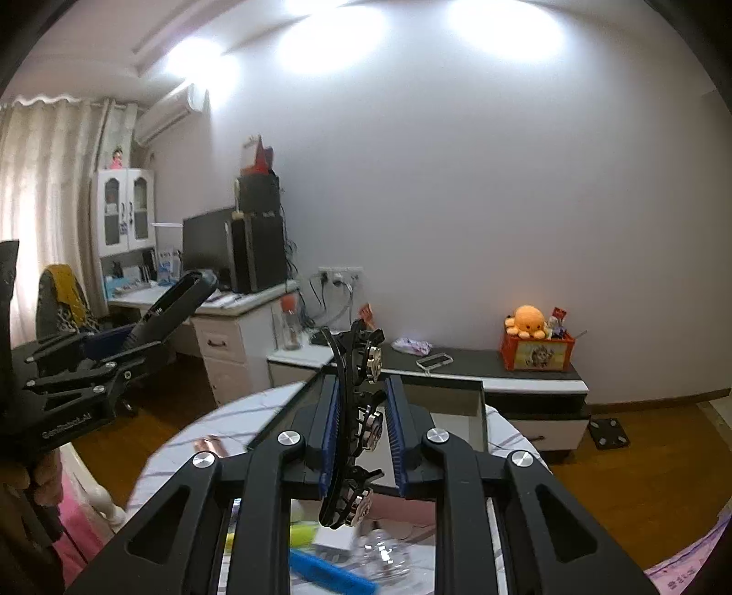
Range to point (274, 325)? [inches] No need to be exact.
approx. 52in
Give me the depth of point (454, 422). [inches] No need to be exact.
approx. 16in
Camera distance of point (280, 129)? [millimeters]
approx. 1308mm
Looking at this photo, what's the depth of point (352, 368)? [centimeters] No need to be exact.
approx. 11cm
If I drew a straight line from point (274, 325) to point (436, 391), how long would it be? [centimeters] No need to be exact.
approx. 104cm
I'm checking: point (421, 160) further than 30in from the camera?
yes
